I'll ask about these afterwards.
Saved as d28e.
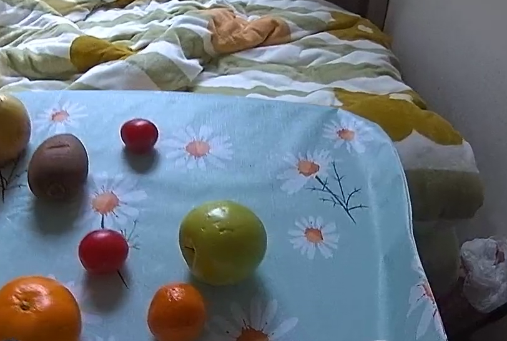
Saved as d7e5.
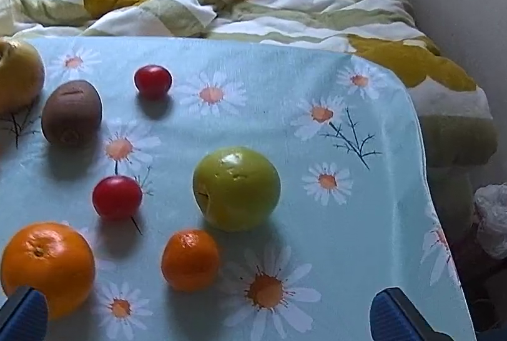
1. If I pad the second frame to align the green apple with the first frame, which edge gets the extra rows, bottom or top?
top
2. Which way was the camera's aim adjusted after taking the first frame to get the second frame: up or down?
down
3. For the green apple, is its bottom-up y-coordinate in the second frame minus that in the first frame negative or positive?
positive
